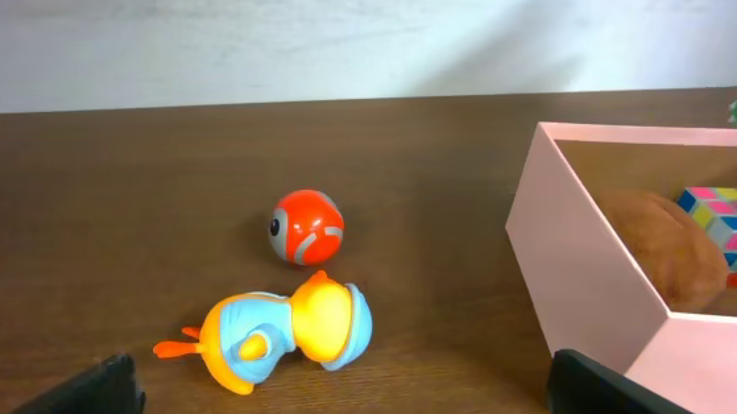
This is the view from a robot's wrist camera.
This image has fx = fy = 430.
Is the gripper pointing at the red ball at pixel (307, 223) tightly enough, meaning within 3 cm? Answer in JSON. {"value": false}
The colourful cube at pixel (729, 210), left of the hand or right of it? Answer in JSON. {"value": "right"}
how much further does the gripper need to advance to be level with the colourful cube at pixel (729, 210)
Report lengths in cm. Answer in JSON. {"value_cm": 21.3}
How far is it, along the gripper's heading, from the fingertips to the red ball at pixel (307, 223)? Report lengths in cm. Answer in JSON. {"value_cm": 20.8}
